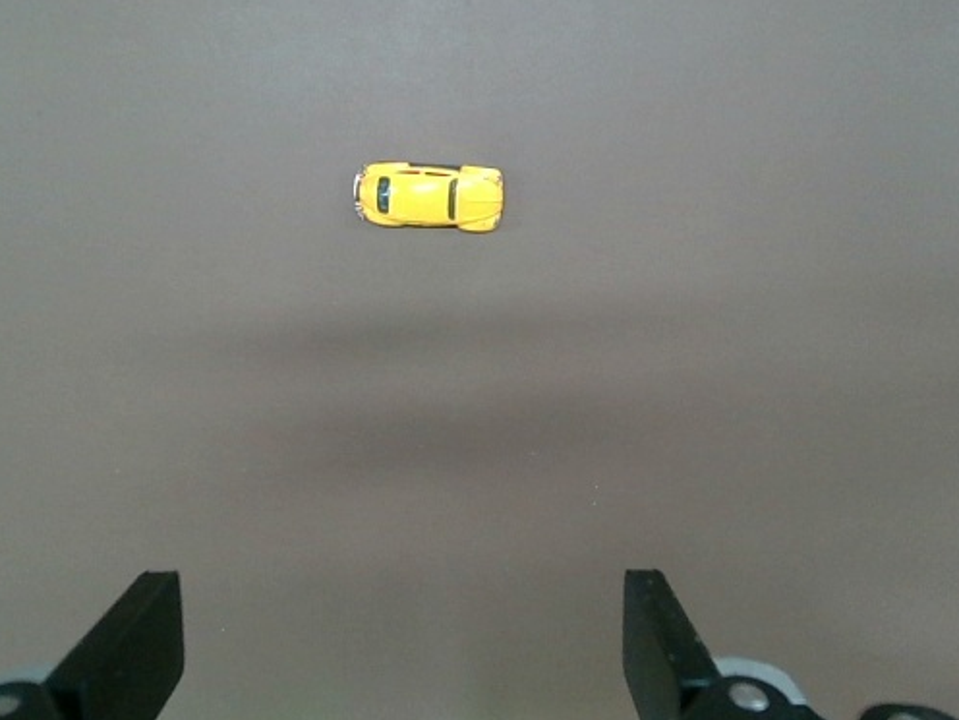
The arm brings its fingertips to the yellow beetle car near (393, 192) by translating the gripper 3.3 centimetres to the left, 10.5 centimetres up and 38.3 centimetres forward.
